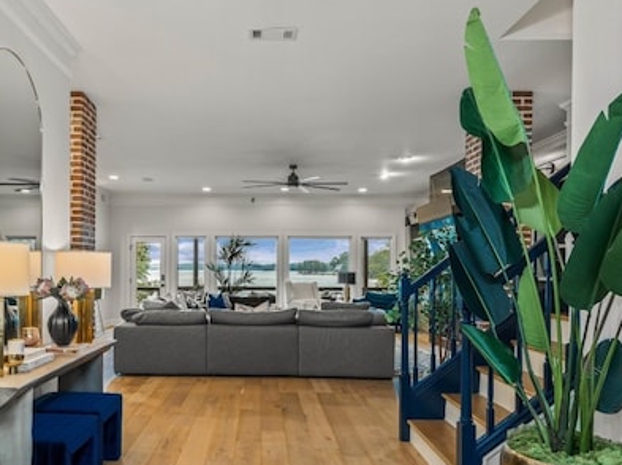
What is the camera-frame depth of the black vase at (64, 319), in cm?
328.7
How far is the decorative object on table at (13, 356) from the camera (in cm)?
255.9
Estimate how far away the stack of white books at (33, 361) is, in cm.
276.9
